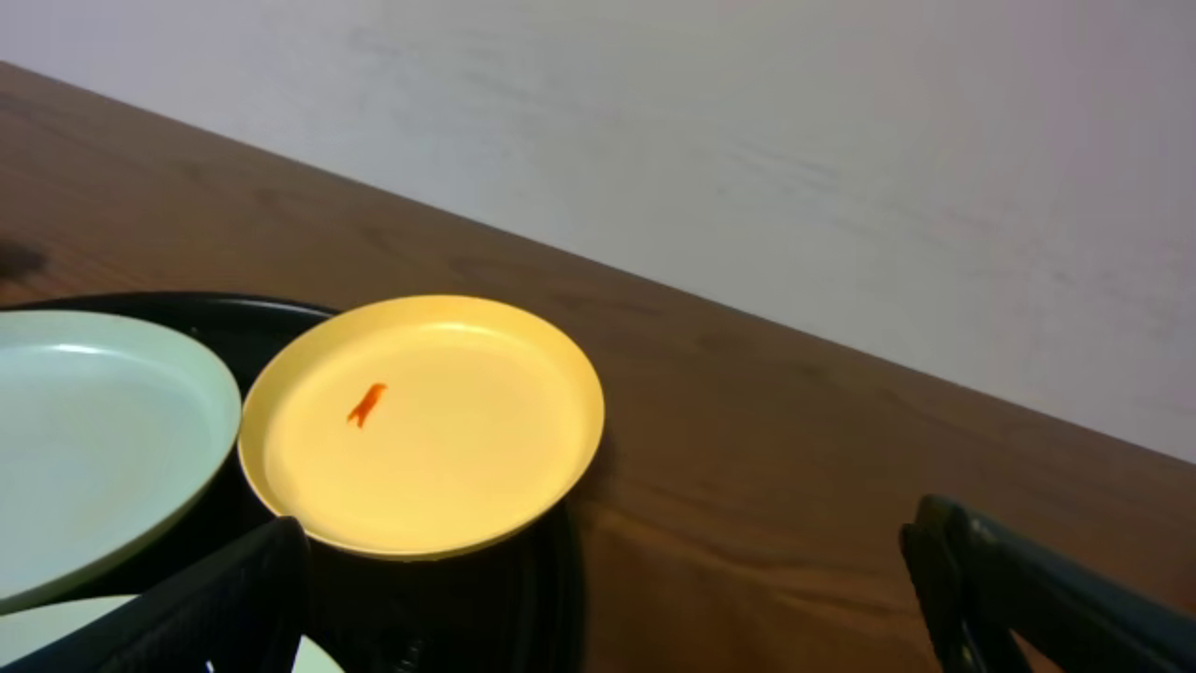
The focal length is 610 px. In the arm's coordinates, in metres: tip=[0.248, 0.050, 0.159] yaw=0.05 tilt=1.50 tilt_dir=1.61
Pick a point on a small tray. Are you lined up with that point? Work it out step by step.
Small tray: pixel (479, 610)
Going straight down, the gripper lands: below the image
Offset right in the image: about -0.011 m
Offset up in the image: about 0.106 m
Image right, in the arm's axes = (cos(yaw), sin(yaw)) = (cos(0.05), sin(0.05)) = (0.999, 0.050)
Image up, in the arm's axes = (-sin(yaw), cos(yaw)) = (-0.050, 0.999)
Move = offset right * image right + offset up * image up = -0.011 * (0.999, 0.050) + 0.106 * (-0.050, 0.999) = (-0.016, 0.105) m
Target = tip + move = (0.248, 0.050) + (-0.016, 0.105) = (0.232, 0.155) m
Distance to move = sqrt((-0.016)^2 + 0.105^2) = 0.106 m
Lined up (within 0.02 m)? 0.106 >= 0.02, so no
